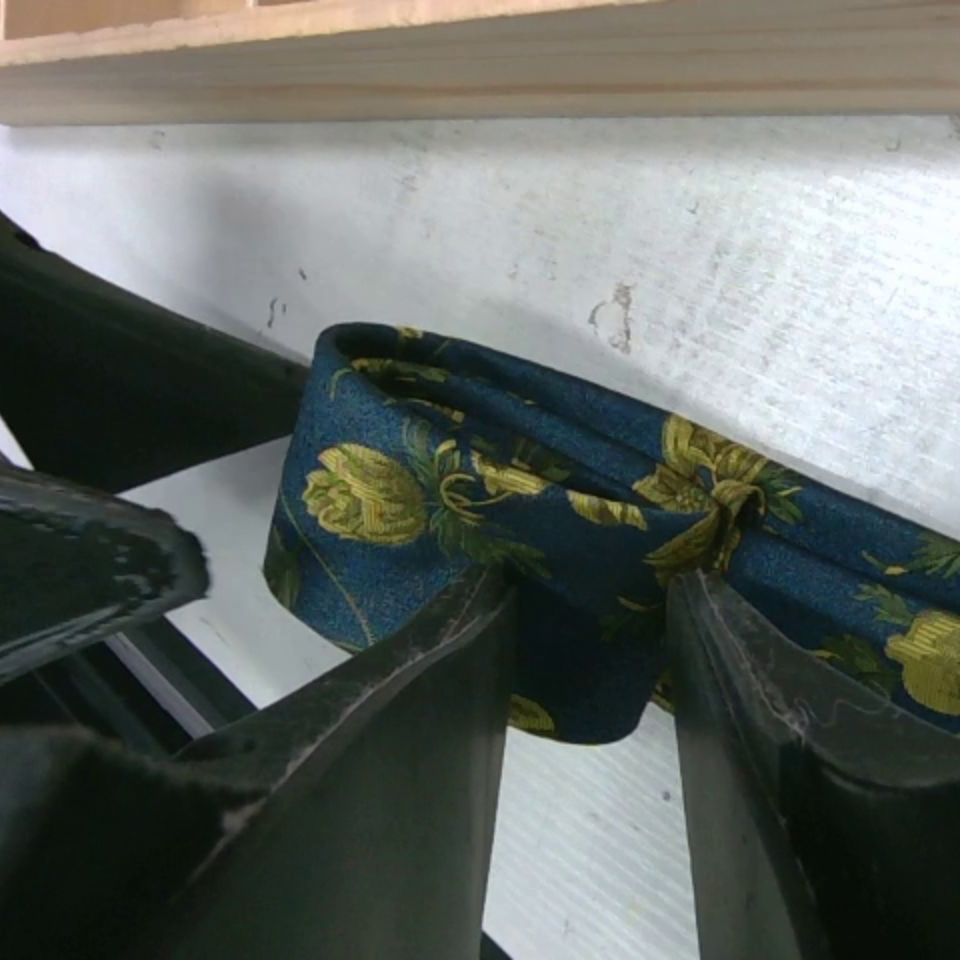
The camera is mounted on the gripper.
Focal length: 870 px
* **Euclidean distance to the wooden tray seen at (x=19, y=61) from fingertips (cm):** 20.6
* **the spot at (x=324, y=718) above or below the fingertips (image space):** below
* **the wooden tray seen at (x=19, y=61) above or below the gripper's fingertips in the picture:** above
